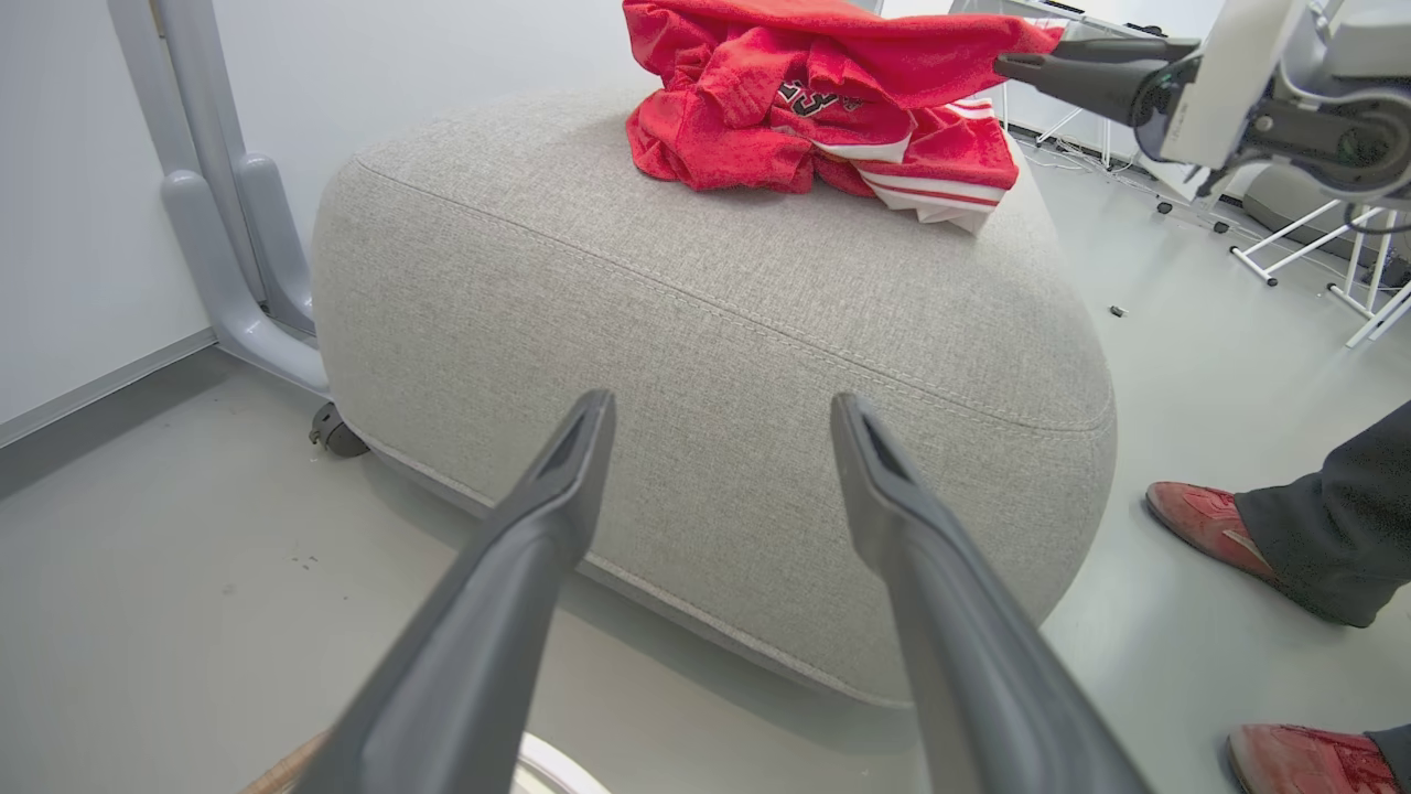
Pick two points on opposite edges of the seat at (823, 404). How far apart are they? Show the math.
True size ≈ 50.5 cm
Endpoints: (319, 326), (1115, 450)
Apparent size = √((1115 - 319)² + (450 - 326)²) = 806 px
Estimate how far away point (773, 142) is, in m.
0.312
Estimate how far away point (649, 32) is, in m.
0.332
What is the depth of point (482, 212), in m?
0.315
